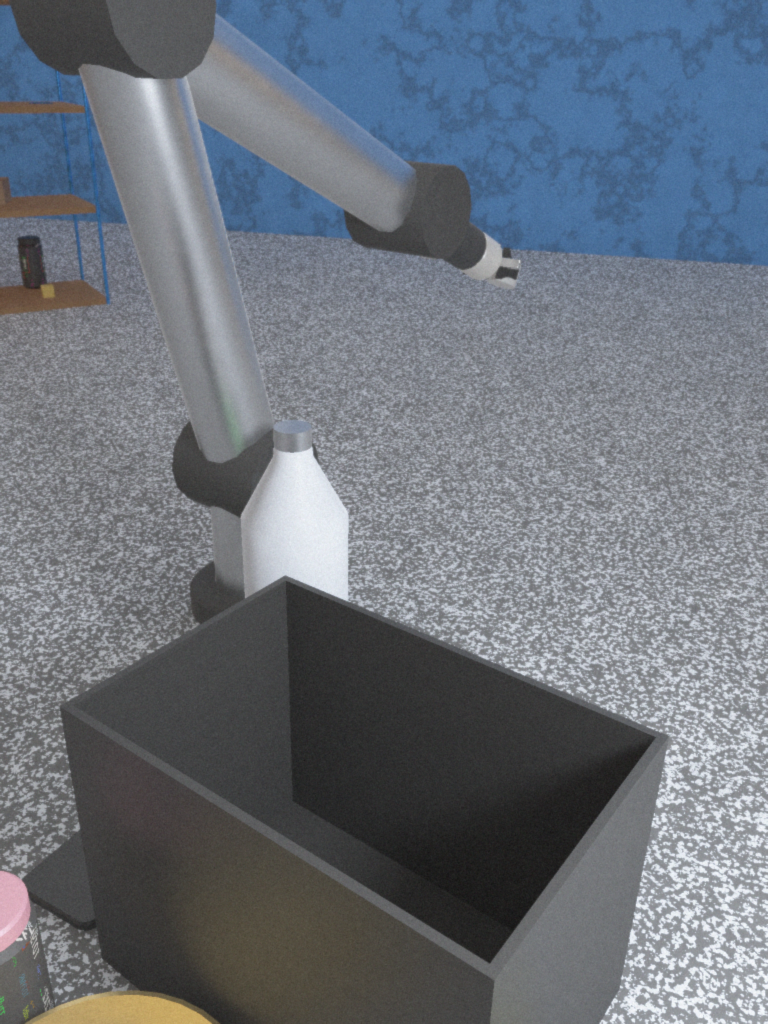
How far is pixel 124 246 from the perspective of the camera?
305.8cm

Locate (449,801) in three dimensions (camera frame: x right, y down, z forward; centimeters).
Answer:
(4.7, 20.8, 66.3)

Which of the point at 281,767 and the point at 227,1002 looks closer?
the point at 227,1002

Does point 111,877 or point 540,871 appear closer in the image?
point 111,877

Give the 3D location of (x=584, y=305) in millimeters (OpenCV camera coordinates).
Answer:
(530, -546, 2435)

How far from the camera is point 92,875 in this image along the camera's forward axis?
23.88 inches

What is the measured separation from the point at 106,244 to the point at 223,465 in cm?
243.4

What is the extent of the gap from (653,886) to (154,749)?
39.7cm

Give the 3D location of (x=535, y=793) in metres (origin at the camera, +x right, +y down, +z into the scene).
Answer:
(0.100, 0.186, 0.609)

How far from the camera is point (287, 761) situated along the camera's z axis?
0.76 metres

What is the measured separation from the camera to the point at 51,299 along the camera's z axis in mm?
2319

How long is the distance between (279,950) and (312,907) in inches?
2.17

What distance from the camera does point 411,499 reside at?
133.5 centimetres

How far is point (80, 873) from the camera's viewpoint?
0.70m

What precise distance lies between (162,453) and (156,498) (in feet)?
0.56

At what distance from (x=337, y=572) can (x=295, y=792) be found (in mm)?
192

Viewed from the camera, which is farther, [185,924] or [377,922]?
[185,924]

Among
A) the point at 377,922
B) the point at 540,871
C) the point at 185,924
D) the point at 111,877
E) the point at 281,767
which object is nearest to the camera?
the point at 377,922

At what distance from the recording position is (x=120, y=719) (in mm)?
587

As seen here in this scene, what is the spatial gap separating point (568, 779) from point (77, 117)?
341.0 cm

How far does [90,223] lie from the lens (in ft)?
11.36

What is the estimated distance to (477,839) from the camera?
2.163 ft

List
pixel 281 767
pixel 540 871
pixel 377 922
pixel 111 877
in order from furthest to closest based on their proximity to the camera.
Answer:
pixel 281 767
pixel 540 871
pixel 111 877
pixel 377 922
